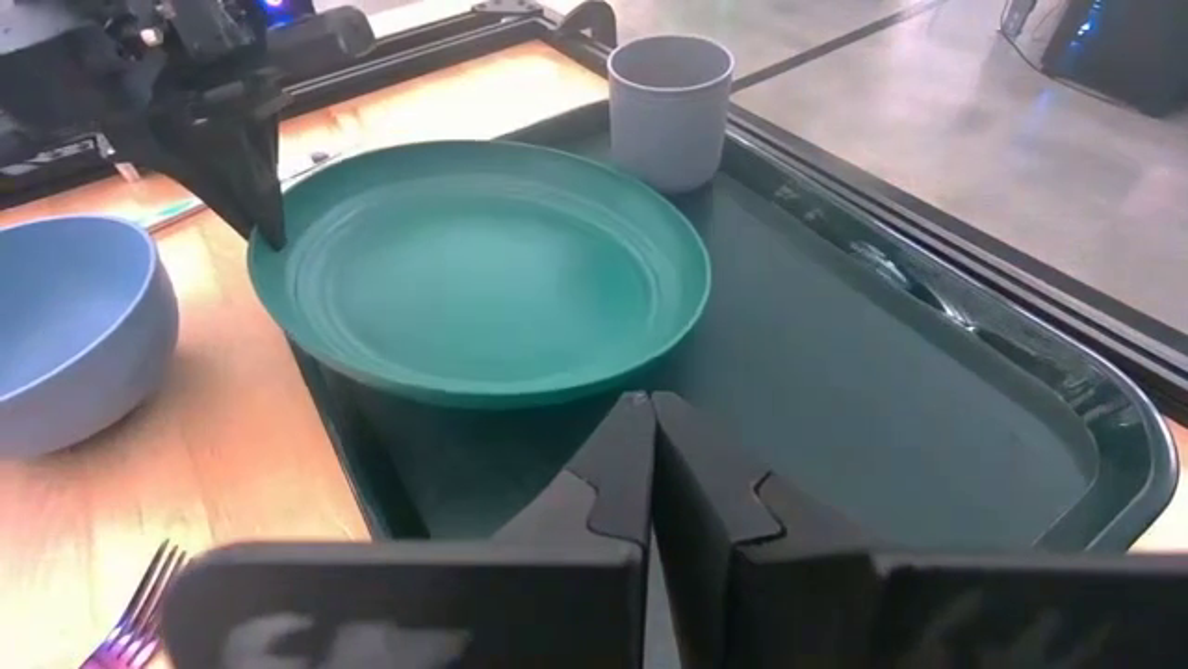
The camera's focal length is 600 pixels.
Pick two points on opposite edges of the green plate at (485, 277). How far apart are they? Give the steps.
Actual span ≈ 24.3 cm
Opposite edges: (251, 275), (710, 275)
Span in the image = 710 - 251 = 459 px
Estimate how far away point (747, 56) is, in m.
2.802
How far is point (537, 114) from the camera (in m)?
0.550
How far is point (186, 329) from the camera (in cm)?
38.3
